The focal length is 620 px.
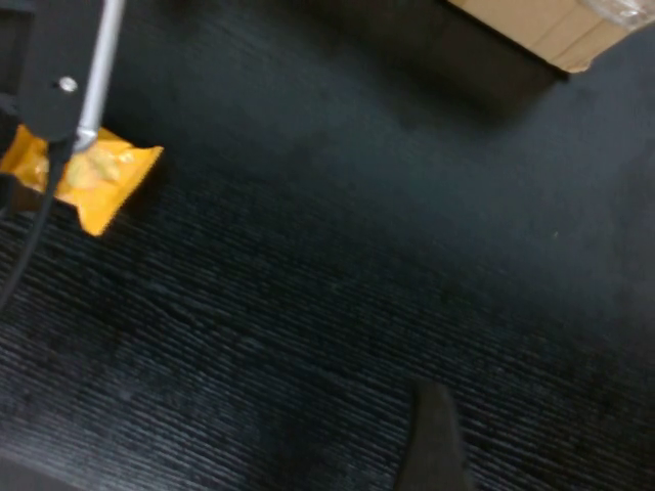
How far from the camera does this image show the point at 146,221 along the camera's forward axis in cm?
43.2

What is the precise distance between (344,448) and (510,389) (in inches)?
5.20

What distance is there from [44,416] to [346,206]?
0.250m

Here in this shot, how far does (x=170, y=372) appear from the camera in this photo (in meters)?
0.425

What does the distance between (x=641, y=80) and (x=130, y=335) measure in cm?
44.4

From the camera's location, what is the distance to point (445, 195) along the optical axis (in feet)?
1.547

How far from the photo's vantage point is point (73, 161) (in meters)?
0.402

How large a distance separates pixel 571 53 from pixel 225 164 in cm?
26.8

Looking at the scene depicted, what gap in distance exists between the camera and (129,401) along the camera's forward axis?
0.419 meters

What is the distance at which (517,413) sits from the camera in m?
0.466

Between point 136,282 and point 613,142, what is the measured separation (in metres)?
0.382

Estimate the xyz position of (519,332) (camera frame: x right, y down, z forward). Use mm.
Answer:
(146, 56, 471)

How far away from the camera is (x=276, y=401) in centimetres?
43.6

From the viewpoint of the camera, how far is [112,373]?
0.419m

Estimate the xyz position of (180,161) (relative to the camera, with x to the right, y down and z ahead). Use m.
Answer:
(-0.102, -0.069, 0.439)

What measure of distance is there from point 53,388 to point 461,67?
0.374 meters

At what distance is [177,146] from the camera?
0.440 m

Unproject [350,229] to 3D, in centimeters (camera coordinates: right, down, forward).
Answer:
(1.8, -2.2, 45.6)
